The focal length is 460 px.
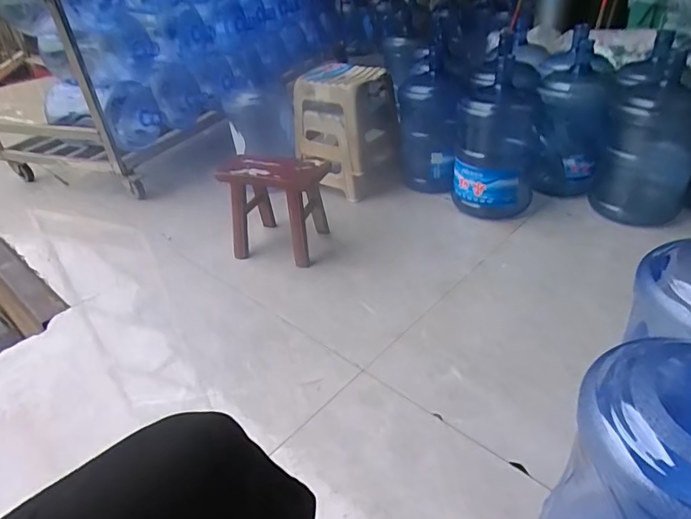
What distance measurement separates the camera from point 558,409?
884 millimetres

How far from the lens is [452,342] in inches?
42.62

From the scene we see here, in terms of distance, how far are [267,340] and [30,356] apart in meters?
0.603

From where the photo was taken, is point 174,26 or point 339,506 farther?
point 174,26

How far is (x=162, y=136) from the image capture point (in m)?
1.834

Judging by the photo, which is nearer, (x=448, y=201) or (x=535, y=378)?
(x=535, y=378)

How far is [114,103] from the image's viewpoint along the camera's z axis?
184.7 centimetres

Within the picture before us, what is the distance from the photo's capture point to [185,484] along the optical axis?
391mm

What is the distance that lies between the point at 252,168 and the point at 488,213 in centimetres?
81.0

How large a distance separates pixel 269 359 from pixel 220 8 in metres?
1.904

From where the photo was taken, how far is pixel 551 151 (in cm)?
161.2

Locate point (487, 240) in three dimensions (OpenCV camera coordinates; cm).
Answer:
(44.7, -5.9, 145.8)

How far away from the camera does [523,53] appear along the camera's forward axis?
6.686 ft

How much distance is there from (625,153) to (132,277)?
182.8 cm

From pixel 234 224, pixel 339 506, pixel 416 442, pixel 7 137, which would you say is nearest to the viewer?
pixel 339 506

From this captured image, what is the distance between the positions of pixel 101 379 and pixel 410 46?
217.2 centimetres

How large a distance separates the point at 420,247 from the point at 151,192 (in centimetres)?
115.6

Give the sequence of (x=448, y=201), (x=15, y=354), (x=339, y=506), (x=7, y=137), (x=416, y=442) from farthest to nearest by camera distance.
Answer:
(x=7, y=137)
(x=448, y=201)
(x=15, y=354)
(x=416, y=442)
(x=339, y=506)

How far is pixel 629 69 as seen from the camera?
168.2cm

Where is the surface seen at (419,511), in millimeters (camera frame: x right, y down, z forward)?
(124, 422, 783)

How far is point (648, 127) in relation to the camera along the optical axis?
1398 millimetres

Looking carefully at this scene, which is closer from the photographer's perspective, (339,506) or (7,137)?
(339,506)

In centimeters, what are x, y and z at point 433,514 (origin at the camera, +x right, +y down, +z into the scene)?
(14.7, 42.6, 77.9)
